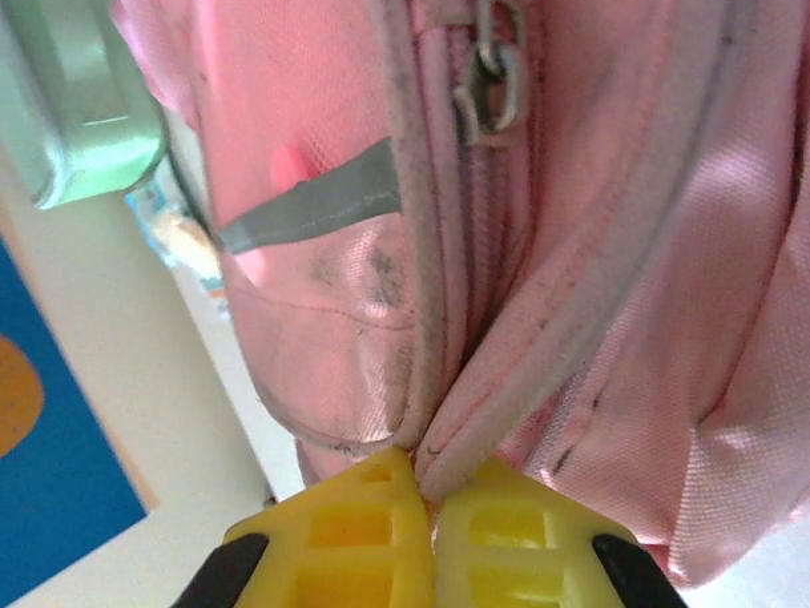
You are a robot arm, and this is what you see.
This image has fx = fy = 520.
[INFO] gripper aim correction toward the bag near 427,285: 0.1cm to the left and 3.5cm up
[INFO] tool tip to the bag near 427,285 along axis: 0.6cm
